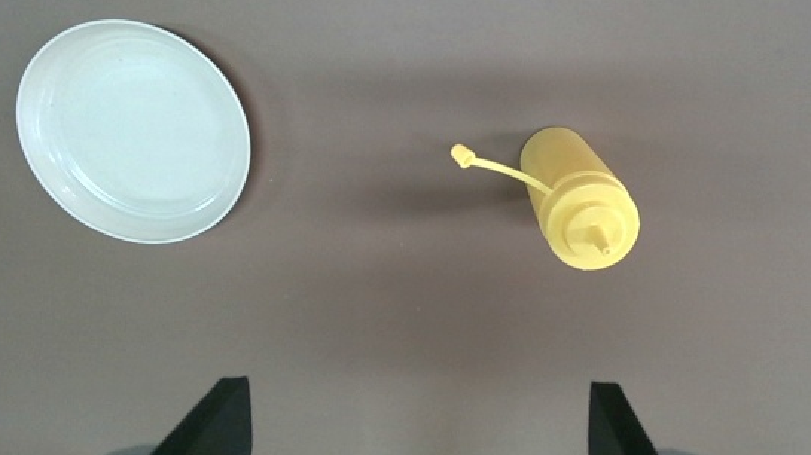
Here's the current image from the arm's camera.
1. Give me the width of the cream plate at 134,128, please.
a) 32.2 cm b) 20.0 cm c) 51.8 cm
b) 20.0 cm
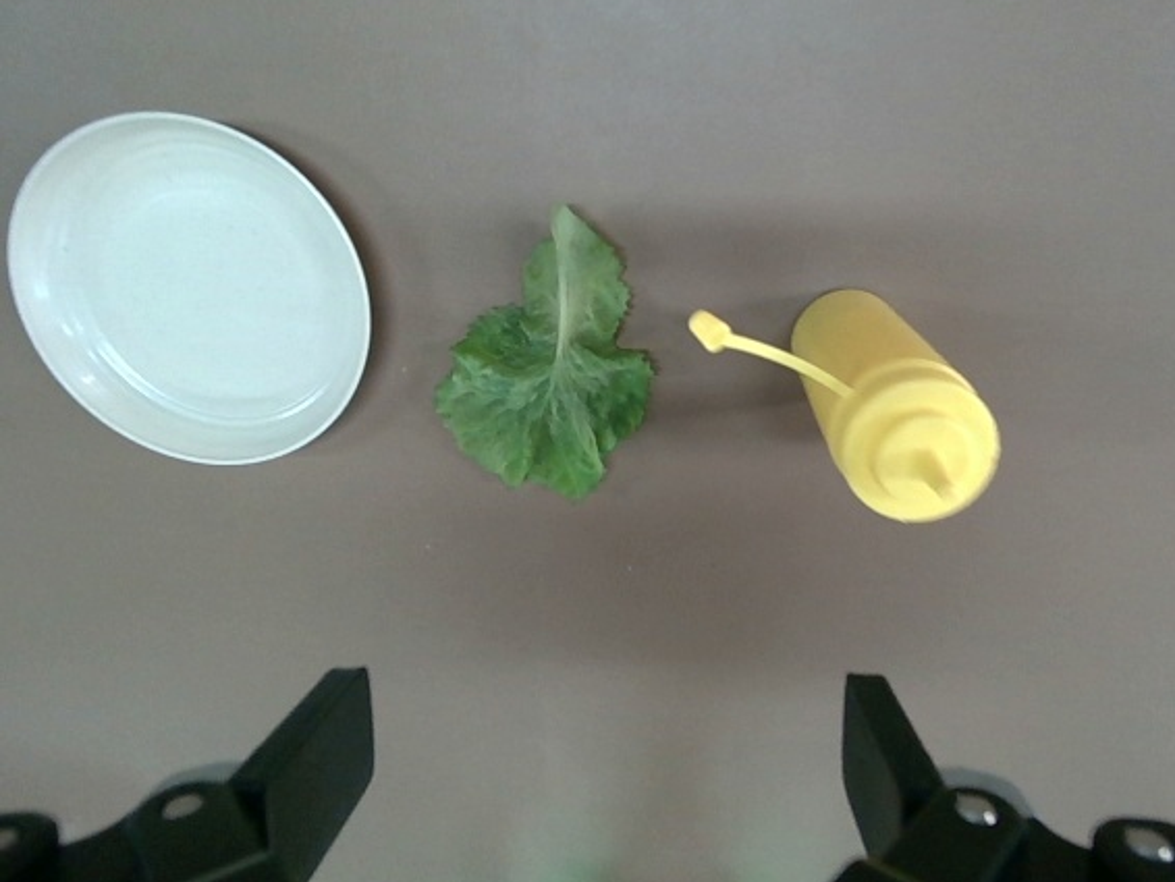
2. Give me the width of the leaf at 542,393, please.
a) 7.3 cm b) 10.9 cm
b) 10.9 cm
